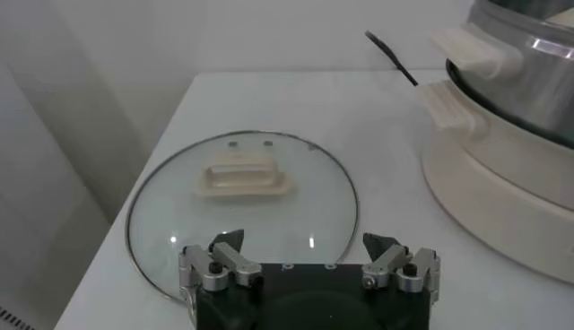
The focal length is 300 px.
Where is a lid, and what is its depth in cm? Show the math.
Pixel: (260, 182)
Edge pixels: (125, 234), (350, 181)
Apparent size = √((350 - 125)² + (234 - 181)²) = 231 px
Actual size ≈ 27.9 cm
Distance = focal length · actual size / apparent size = 300 · 27.9 / 231 = 36.2 cm
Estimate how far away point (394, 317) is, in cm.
12.5
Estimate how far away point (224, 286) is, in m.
0.142
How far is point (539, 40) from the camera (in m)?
0.212
